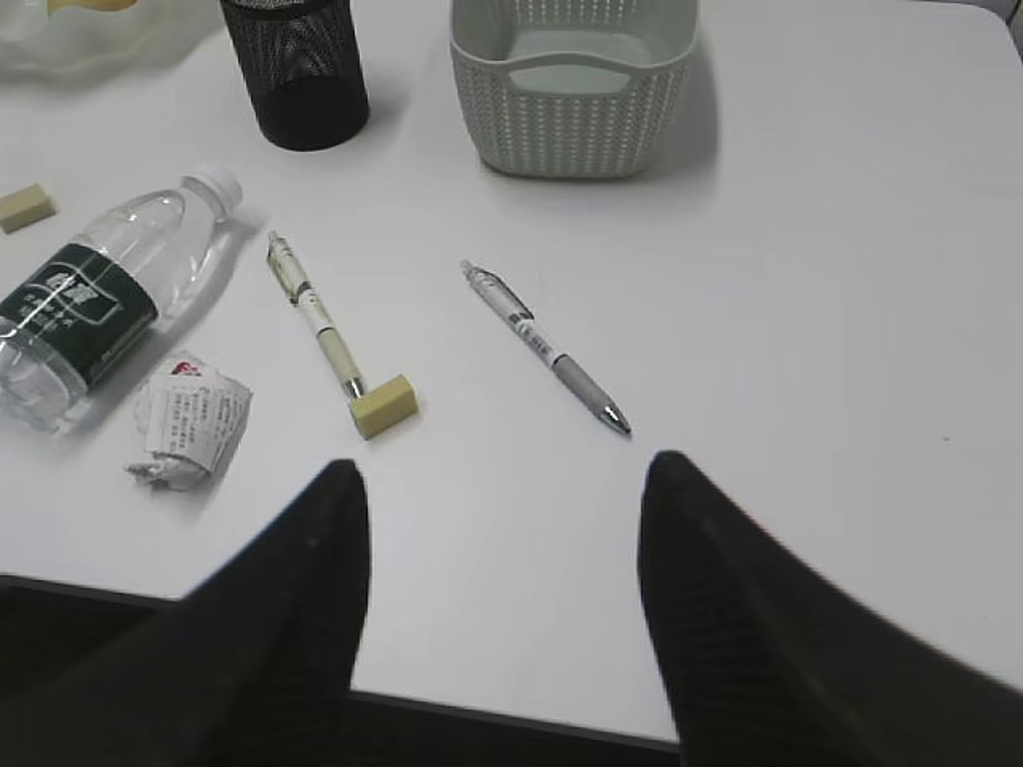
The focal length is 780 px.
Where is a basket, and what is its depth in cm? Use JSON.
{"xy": [574, 95], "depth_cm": 44.0}
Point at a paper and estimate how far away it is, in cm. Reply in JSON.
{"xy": [191, 421], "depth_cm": 36.9}
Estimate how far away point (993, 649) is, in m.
0.33
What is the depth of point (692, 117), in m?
0.54
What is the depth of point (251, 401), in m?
0.41
